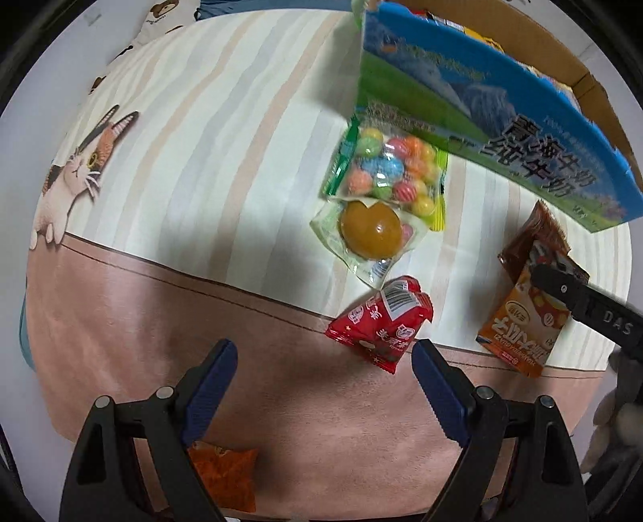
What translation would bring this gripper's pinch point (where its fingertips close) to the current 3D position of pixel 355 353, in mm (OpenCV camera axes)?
(24, 25, 44)

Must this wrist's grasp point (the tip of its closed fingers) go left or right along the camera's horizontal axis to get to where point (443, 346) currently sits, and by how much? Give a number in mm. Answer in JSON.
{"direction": "right", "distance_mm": 95}

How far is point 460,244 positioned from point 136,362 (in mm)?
295

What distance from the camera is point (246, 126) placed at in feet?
0.591

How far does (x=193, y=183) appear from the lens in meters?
0.173

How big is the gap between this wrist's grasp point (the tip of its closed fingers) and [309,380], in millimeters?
62

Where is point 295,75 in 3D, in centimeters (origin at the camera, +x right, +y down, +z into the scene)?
(-2.8, -19.6, 18.8)

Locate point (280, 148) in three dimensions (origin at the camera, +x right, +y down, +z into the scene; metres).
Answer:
(-0.035, -0.100, 0.180)

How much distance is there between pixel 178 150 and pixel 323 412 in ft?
0.837

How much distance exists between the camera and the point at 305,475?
0.538 ft

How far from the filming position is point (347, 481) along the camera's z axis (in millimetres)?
168

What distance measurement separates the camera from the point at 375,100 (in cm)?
15.7

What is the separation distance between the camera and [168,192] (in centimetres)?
17.1

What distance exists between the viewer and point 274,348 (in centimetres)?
17.1

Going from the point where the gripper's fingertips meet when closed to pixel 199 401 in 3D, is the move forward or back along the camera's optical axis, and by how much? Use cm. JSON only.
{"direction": "back", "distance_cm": 6.4}

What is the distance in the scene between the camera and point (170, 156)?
0.570 ft

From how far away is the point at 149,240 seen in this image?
0.552 feet

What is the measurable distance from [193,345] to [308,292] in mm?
100

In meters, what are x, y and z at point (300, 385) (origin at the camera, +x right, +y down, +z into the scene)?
(-0.017, 0.085, 0.171)

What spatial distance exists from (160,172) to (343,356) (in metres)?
0.220

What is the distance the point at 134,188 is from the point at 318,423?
0.261 m

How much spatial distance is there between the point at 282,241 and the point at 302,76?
17.3 centimetres
